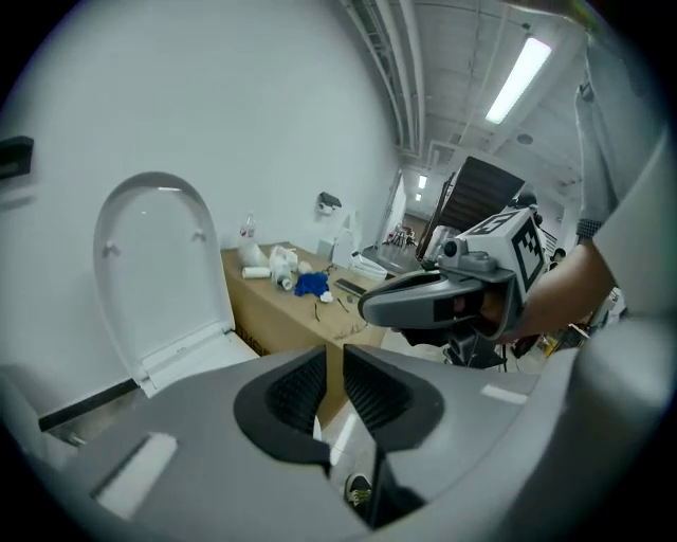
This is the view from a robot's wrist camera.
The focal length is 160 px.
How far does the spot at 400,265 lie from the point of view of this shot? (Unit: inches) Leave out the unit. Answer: 129.2
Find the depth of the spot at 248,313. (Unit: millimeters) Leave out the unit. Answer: 524
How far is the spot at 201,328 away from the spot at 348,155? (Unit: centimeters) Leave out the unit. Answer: 173.5
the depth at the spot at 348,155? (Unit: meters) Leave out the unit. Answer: 1.378
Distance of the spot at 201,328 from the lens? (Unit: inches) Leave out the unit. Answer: 17.4
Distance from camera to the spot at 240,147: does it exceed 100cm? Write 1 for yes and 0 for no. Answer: 0
